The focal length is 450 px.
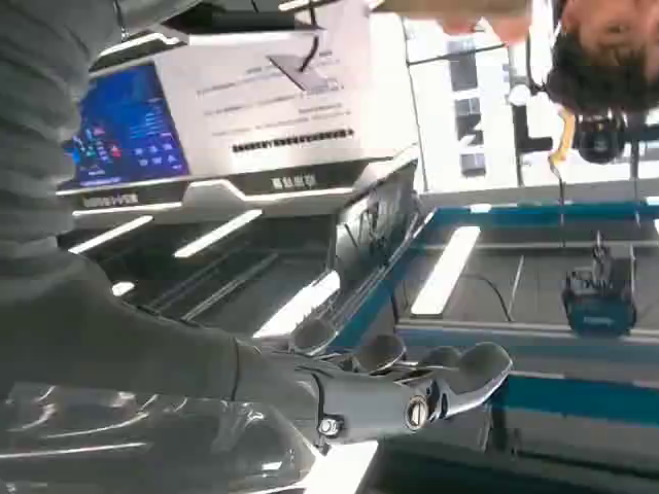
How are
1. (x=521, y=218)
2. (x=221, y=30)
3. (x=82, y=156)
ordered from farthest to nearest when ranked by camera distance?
(x=82, y=156) → (x=521, y=218) → (x=221, y=30)

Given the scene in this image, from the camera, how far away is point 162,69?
5922 millimetres

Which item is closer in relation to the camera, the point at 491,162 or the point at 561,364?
the point at 561,364

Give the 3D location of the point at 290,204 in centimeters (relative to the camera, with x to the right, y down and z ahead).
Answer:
(-50.4, -57.5, 608.9)

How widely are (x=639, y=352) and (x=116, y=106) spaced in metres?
6.51

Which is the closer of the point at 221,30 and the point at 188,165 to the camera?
the point at 221,30

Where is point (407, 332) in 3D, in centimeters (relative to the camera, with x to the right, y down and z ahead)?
(45.5, 50.0, 255.8)

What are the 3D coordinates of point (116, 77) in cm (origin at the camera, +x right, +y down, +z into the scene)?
(-275.1, -220.8, 604.7)

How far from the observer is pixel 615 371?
199.1 cm

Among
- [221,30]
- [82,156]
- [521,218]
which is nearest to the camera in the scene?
[221,30]

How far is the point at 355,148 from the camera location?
17.701 ft

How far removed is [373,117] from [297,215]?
1.74m

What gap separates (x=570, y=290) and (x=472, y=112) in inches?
153.72

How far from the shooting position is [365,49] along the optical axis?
4.90m

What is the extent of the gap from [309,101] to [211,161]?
1735mm

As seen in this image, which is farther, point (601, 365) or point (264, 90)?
point (264, 90)

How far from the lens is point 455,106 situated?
539.4cm

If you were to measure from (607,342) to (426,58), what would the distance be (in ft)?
14.18

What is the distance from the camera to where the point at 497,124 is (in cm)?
525.7

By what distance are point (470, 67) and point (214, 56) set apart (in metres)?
3.09

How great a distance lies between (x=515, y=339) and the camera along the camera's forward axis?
2.17 meters

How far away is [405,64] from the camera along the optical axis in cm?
544.2

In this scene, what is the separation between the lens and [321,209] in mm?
5935
